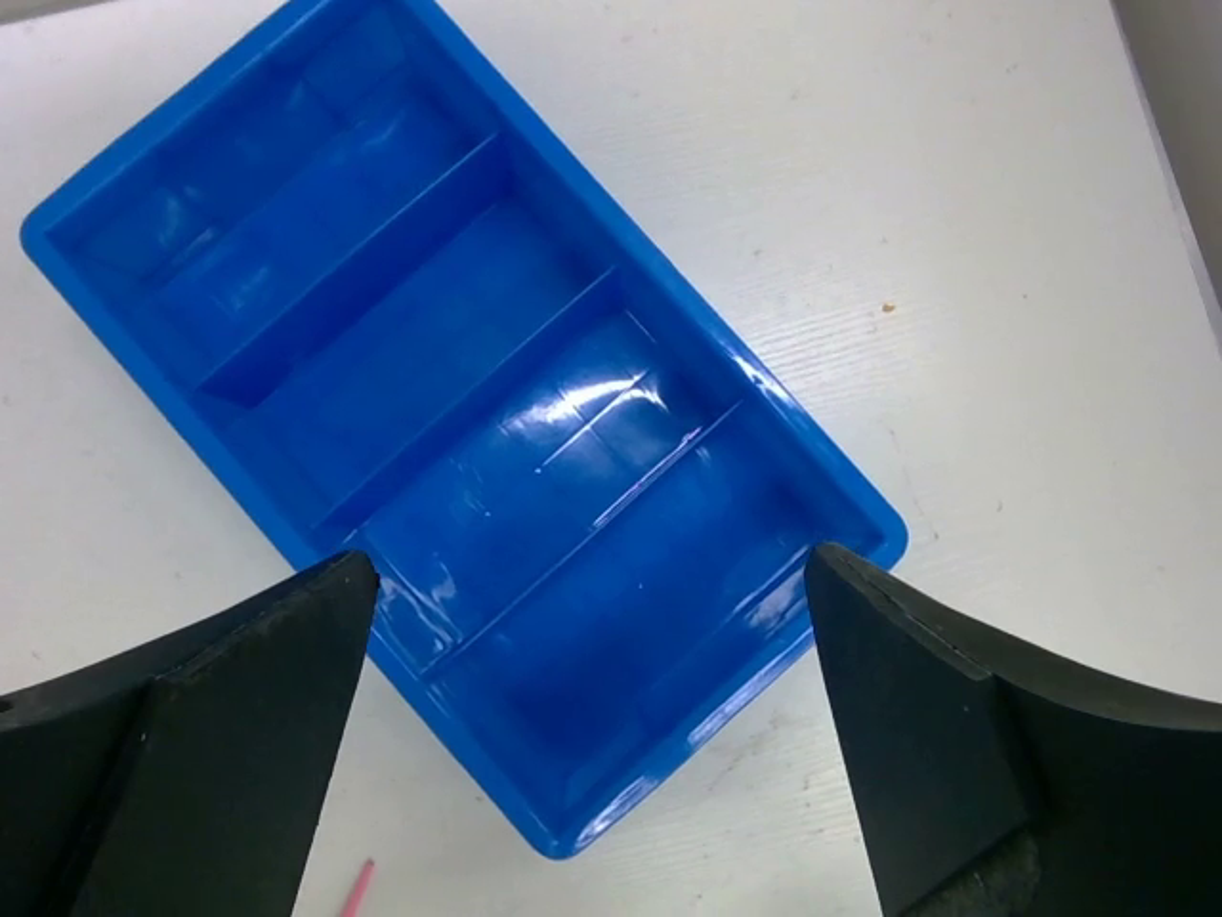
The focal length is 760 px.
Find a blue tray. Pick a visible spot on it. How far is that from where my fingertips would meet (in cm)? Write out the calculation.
Where the fingertips would meet: pixel (588, 562), depth ~ 14.9 cm
Blue tray: pixel (413, 335), depth ~ 38.7 cm
Forward = object depth - fingertip depth = 38.7 - 14.9 = 23.8 cm
Right of the fingertips ~ -9.8 cm
Down from the fingertips ~ -8.5 cm
Straight-line distance = sqrt(forward**2 + right**2 + down**2) = sqrt(23.8**2 + (-9.8)**2 + (-8.5)**2) = 27.1 cm
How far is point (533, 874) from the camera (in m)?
0.375
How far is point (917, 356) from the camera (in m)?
0.397
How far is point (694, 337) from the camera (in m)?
0.322
